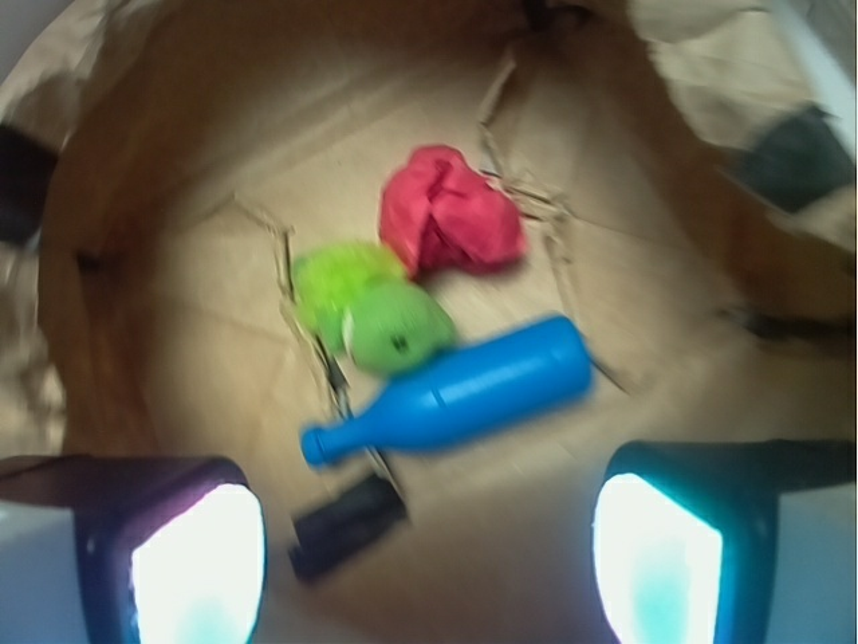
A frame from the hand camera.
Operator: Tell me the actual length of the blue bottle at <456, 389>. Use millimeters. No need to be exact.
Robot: I'd guess 110 millimetres.
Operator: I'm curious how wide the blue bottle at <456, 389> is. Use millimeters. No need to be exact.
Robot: Around 31 millimetres across.
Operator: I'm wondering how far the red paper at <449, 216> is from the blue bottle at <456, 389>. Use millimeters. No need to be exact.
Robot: approx 59 millimetres
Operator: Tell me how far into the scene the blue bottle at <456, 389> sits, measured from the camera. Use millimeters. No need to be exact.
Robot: Approximately 154 millimetres.
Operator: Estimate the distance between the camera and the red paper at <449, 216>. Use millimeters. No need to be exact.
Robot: The depth is 151 millimetres.
